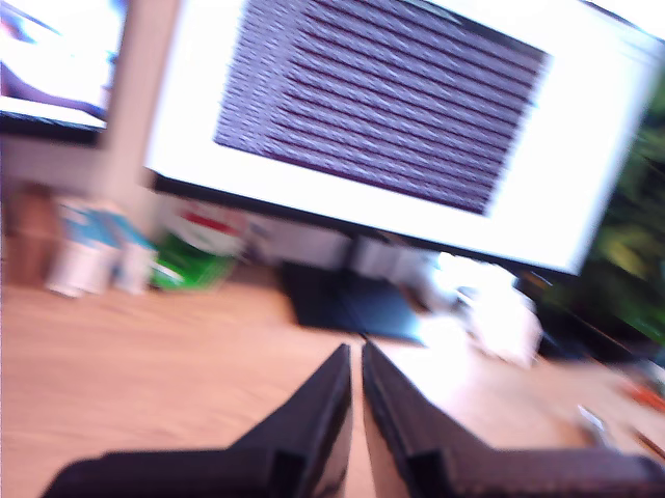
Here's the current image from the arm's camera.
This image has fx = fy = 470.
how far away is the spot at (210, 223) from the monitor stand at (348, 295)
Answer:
Roughly 7.5 inches.
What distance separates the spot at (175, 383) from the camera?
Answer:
Around 14.0 inches.
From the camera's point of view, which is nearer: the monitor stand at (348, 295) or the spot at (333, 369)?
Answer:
That would be the spot at (333, 369).
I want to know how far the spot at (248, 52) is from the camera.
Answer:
Somewhere near 17.4 inches.
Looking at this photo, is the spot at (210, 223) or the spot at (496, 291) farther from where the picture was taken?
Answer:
The spot at (496, 291) is farther.
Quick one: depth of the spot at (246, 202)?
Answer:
I'd estimate 19.6 inches.
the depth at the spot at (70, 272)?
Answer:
That's 16.4 inches.
